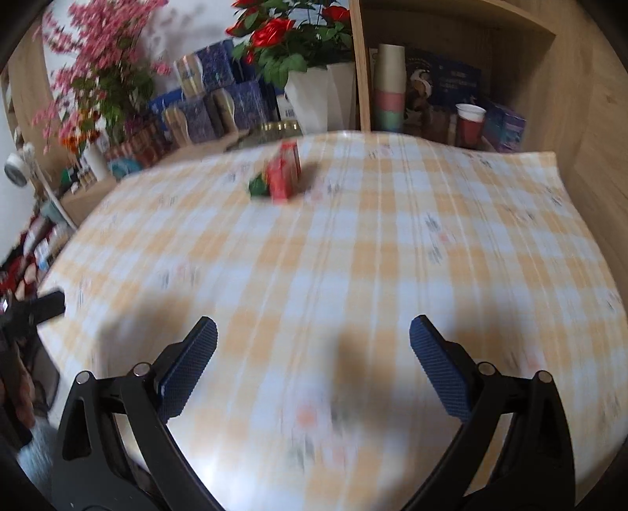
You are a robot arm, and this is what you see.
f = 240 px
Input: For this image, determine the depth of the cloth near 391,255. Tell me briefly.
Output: Approximately 25 centimeters.
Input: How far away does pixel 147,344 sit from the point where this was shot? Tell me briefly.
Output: Its depth is about 21 centimeters.
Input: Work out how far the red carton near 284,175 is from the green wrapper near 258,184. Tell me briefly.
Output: Somewhere around 5 centimeters.
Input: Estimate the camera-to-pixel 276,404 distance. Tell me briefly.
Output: Around 17 centimeters.
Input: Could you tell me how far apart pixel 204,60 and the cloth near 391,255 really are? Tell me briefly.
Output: About 76 centimeters.
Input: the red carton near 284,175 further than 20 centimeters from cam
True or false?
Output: True
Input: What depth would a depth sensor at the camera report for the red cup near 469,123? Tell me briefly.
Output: It's 39 centimeters away.
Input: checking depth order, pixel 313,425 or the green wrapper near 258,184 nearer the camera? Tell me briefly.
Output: Pixel 313,425, it seems.
